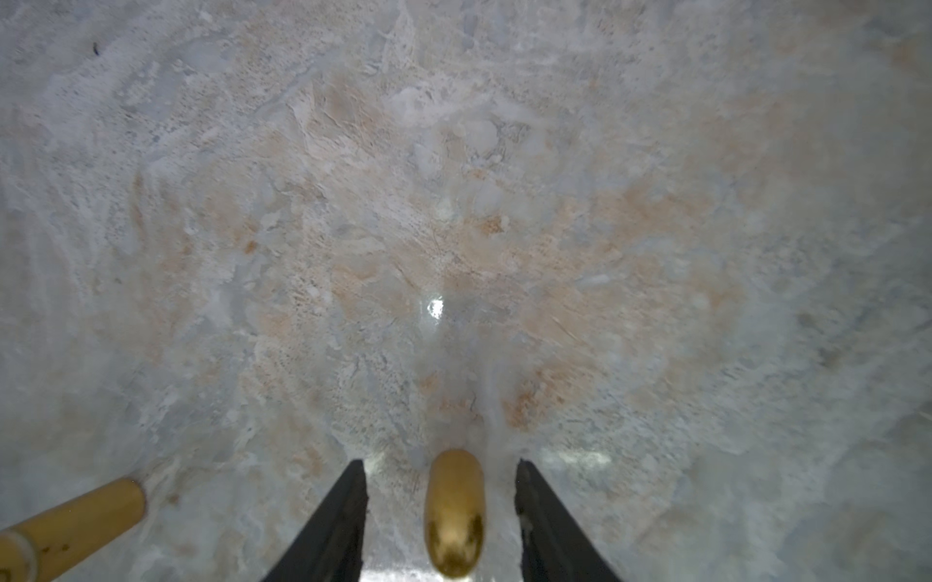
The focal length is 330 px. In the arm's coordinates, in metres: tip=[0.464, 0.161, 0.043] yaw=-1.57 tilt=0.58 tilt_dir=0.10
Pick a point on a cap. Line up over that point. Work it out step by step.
Cap: at (455, 515)
Going straight down, the gripper lands at: (447, 477)
Gap right in the picture ≈ 0.002 m
Gap up in the picture ≈ -0.004 m
Picture right, in the arm's axes = (cos(yaw), sin(yaw)) = (cos(-1.57), sin(-1.57)) = (0.001, -1.000)
Picture up, in the arm's axes = (-sin(yaw), cos(yaw)) = (1.000, 0.001)
Move = gap right × picture right + gap up × picture up = 0.002 × (0.001, -1.000) + (-0.004) × (1.000, 0.001) = (-0.004, -0.002) m
Target = tip + move = (0.464, 0.161) + (-0.004, -0.002) = (0.460, 0.159) m
Length of the move = √((-0.004)² + (-0.002)²) = 0.004 m
Lined up already (within 0.02 m)? 0.004 < 0.02, so yes
